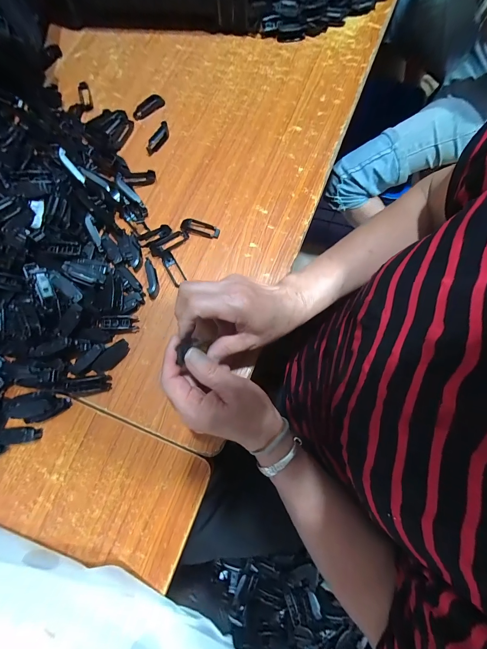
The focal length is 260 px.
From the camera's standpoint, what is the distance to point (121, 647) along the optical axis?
0.253 meters

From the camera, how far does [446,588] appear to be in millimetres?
181

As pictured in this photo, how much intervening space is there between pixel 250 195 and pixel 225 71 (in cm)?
24.0

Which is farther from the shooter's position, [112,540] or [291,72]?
[291,72]

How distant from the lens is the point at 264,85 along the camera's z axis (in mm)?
435

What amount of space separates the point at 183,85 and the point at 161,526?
644 millimetres

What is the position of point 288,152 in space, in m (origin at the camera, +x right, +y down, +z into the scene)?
(0.069, -0.266, 0.407)

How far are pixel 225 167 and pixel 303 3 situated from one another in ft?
1.036

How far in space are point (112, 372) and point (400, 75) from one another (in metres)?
1.093

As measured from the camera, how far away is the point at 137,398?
330 mm

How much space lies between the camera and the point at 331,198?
2.187 feet

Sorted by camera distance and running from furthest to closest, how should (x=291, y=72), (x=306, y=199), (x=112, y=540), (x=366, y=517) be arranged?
1. (x=291, y=72)
2. (x=306, y=199)
3. (x=112, y=540)
4. (x=366, y=517)

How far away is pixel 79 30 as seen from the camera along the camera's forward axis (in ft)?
1.542

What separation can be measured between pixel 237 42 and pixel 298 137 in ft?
0.743

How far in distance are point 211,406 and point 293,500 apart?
0.126 m

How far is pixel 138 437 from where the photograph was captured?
0.318 meters

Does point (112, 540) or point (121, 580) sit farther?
point (112, 540)

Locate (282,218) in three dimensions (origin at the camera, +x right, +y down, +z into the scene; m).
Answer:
(0.056, -0.154, 0.382)

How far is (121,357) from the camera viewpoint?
339 millimetres

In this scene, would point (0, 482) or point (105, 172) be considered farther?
point (105, 172)

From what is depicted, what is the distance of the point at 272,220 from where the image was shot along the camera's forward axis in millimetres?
382

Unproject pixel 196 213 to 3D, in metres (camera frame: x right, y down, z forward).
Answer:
(-0.069, -0.165, 0.392)

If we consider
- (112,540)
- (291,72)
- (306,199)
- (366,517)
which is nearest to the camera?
(366,517)
